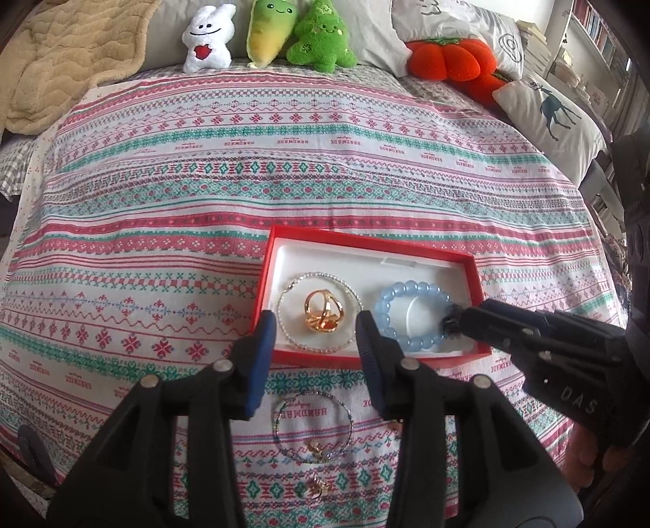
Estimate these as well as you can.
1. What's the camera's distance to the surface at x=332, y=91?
0.332 m
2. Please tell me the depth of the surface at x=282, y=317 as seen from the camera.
0.162 m
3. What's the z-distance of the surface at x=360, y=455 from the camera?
0.145 m
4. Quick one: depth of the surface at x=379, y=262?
0.193 m
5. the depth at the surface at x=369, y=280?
0.186 m
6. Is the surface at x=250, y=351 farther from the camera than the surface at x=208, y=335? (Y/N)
N
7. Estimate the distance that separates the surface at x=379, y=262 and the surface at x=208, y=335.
0.146 m
